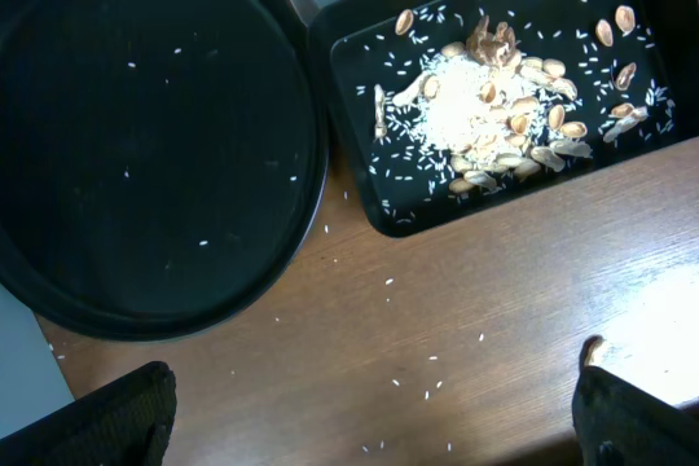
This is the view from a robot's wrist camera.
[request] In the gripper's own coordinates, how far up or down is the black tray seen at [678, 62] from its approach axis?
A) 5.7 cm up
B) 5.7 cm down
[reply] A)
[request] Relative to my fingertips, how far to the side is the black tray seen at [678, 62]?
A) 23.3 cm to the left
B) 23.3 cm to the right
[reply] B)
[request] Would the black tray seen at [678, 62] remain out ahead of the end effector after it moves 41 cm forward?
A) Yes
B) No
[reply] B)
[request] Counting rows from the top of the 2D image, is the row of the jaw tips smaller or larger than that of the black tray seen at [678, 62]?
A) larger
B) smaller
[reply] A)
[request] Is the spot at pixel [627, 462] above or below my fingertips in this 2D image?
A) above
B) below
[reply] B)
